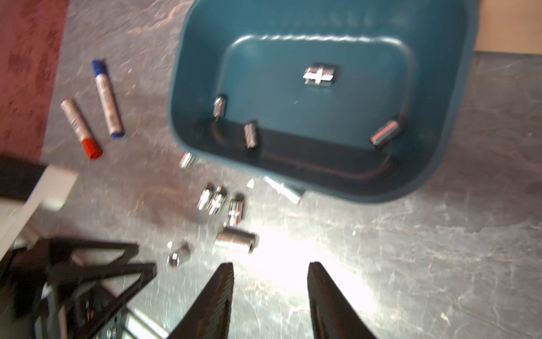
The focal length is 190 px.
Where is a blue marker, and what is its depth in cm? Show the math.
Location: (102, 79)
Edges: (96, 60), (118, 138)
Size in the image = √((118 - 96)² + (138 - 60)²) = 81 px
Real size ≈ 14.6 cm
Distance from the camera = focal length · real size / size in the image = 190 · 14.6 / 81 = 34.2 cm
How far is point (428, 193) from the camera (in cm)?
17.7
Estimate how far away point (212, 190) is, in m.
0.261
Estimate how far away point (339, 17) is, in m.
0.186
